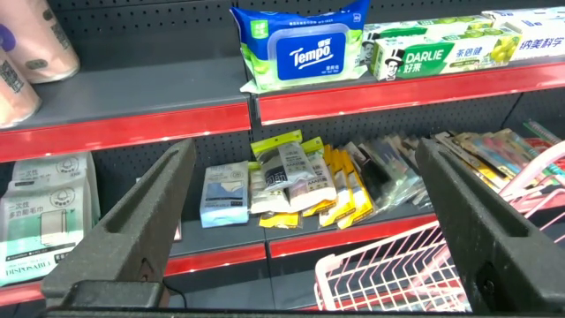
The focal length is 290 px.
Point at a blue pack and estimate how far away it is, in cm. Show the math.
Location: (301, 49)
Edges: (241, 50), (360, 43)
Size in pixels = √((360 − 241)² + (50 − 43)²) = 119 px
Actual size ≈ 16.6 cm
Distance from the camera = focal length × actual size / size in pixels = 290 × 16.6 / 119 = 40.5 cm
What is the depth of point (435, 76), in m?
0.461
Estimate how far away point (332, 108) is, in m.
0.437
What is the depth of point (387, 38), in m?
0.441
